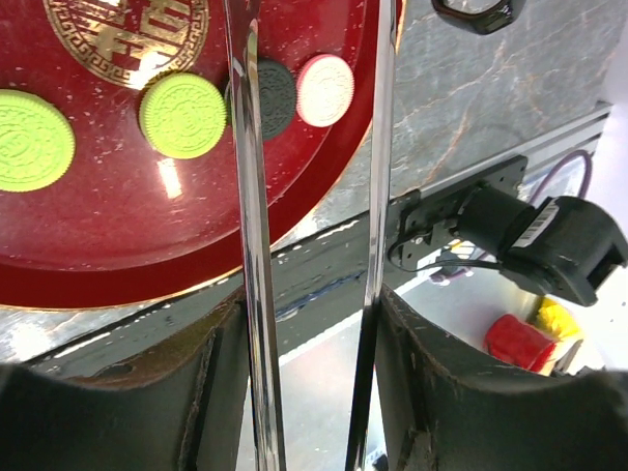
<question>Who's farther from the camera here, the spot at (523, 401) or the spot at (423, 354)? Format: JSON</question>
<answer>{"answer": "spot at (423, 354)"}</answer>
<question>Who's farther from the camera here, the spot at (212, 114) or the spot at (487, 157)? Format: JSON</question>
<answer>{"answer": "spot at (487, 157)"}</answer>
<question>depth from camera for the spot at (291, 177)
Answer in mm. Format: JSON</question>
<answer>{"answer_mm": 284}</answer>
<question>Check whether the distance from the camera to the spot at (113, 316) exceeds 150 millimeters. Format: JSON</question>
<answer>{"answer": true}</answer>
